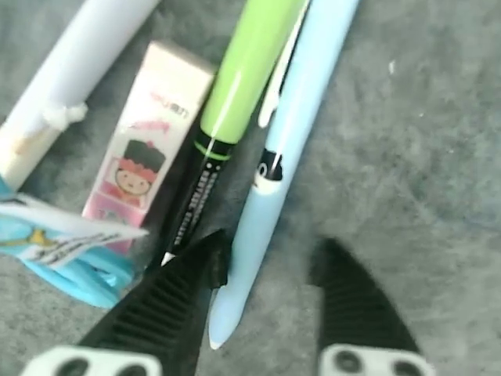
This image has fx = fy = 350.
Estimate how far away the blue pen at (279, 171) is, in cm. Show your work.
True size: about 1.1 cm
Endpoints: (259, 164), (293, 177)
Size in the image = sqrt((293 - 259)^2 + (177 - 164)^2) = 36 px
Depth = focal length * true size / size in the image = 350 * 1.1 / 36 = 10.7 cm
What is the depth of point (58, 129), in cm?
9.8
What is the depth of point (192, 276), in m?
0.101
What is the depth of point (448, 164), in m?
0.105
